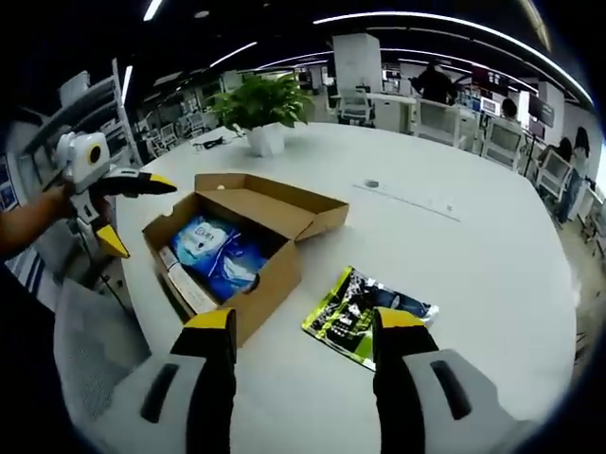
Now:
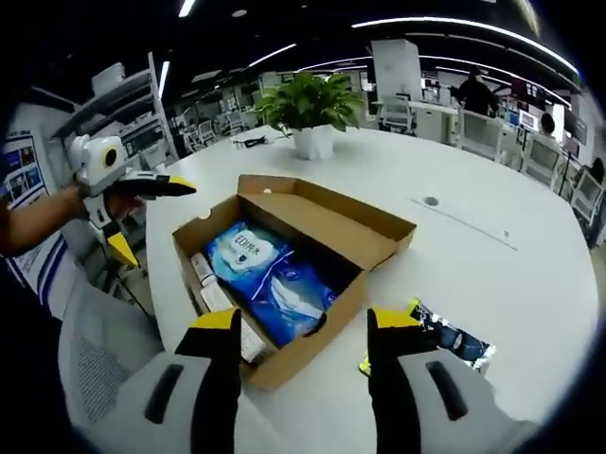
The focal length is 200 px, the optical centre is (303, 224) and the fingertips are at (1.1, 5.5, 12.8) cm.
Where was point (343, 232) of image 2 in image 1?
[281, 215]
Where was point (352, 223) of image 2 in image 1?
[289, 207]
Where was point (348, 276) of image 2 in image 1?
[281, 248]
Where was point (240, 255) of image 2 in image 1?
[199, 243]
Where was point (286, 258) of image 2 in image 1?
[235, 240]
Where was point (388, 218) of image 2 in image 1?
[320, 199]
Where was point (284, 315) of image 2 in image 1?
[233, 284]
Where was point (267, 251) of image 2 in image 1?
[220, 236]
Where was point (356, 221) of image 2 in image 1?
[292, 205]
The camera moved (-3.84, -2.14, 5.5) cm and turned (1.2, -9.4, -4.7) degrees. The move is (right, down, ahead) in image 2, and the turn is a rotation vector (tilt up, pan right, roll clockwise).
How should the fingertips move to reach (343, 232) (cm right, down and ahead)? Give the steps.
Same point in image 1: (281, 215)
Lens distortion: small
With the camera's turn undone = (281, 215) rotated by (-1.2, 9.4, 4.7) degrees = (315, 219)
Shift in x = 315 - 343 = -28 px
Pixels from centre = 315 - 303 = 12 px
Depth = (focal length * move right - pixels from centre * move ahead) / shift = (200 * (-3.84) - 12 * 5.5) / (-28) = (-768 - 66) / (-28) = -834 / (-28) = 29.8 cm
Right of the camera = (x - centre x) * depth / focal length = (343 - 303) * 29.8 / 200 = 6.0 cm
Down from the camera = (y - centre y) * depth / focal length = (232 - 224) * 29.8 / 200 = 1.2 cm
From the fingertips = (right, down, depth) - fingertips = (6.0, 1.2, 29.8) - (1.1, 5.5, 12.8) = (4.9, -4.3, 17.0) cm
Would the fingertips close on that exact spot? no
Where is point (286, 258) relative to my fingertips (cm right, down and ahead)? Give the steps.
Same point in image 1: (235, 240)
Lens distortion: small
With the camera's turn undone = (235, 240) rotated by (-1.2, 9.4, 4.7) degrees = (269, 239)
Shift in y = 239 - 258 = -19 px
Pixels from centre = 239 - 224 = 15 px
Depth = (focal length * move down - pixels from centre * move ahead) / shift = (200 * (-2.14) - 15 * 5.5) / (-19) = (-428 - 82.5) / (-19) = -510.5 / (-19) = 26.9 cm
Right of the camera = (x - centre x) * depth / focal length = (286 - 303) * 26.9 / 200 = -2.3 cm
Down from the camera = (y - centre y) * depth / focal length = (258 - 224) * 26.9 / 200 = 4.6 cm
From the fingertips = (right, down, depth) - fingertips = (-2.3, 4.6, 26.9) - (1.1, 5.5, 12.8) = (-3.4, -0.9, 14.1) cm
Would the fingertips close on that exact spot? no
